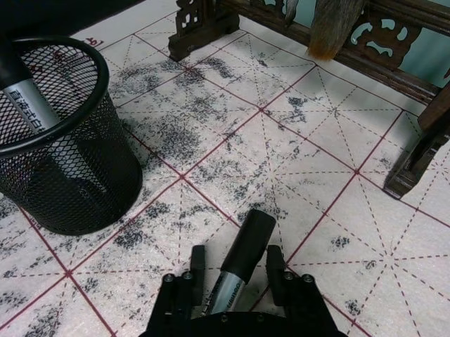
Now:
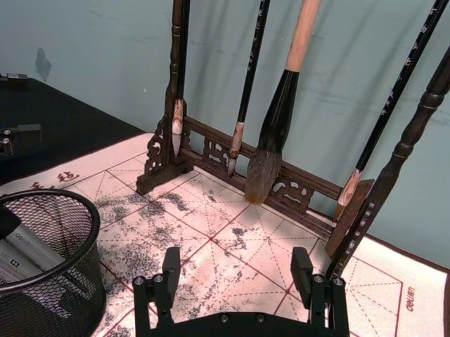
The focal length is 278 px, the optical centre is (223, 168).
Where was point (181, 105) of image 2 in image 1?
out of view
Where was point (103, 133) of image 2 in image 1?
out of view
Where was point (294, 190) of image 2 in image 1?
[387, 33]
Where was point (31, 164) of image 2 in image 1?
[50, 31]
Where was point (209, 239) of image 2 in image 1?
[259, 110]
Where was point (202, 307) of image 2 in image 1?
[250, 186]
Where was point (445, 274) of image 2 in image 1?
out of view
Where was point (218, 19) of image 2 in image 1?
out of view
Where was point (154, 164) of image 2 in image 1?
[188, 18]
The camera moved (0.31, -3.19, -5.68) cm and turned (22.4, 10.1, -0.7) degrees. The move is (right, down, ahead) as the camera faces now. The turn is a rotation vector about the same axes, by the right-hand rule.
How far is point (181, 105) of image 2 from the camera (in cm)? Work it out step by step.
Match in image 1: out of view, so can't triangulate
Estimated depth ~ 31.4 cm
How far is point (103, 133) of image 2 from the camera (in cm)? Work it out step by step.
Match in image 1: out of view, so can't triangulate
Estimated depth ~ 48.6 cm
